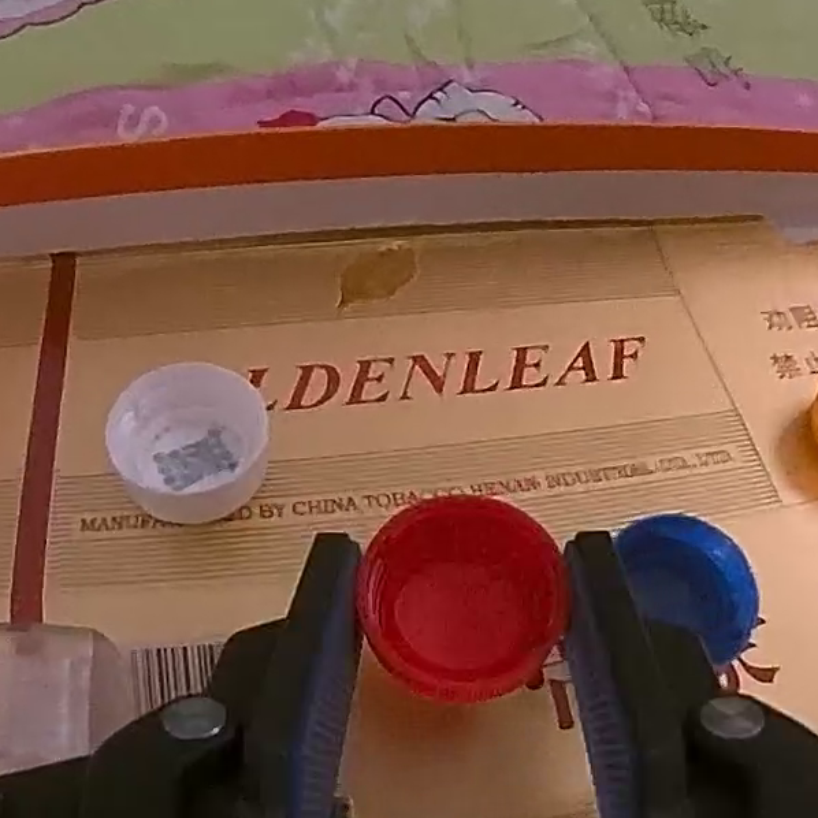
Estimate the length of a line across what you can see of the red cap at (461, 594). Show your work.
Real size ≈ 3.1 cm
Endpoints: (461, 497), (461, 701)
Apparent size = 701 - 497 = 204 px
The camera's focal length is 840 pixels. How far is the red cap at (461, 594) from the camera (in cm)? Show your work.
Depth = focal length × real size / apparent size = 840 × 3.1 / 204 = 12.8 cm
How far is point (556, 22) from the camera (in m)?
0.28
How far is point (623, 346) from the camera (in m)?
0.19
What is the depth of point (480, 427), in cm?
17.1
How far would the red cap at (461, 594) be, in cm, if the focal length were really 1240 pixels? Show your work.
Depth = focal length × real size / apparent size = 1240 × 3.1 / 204 = 18.8 cm
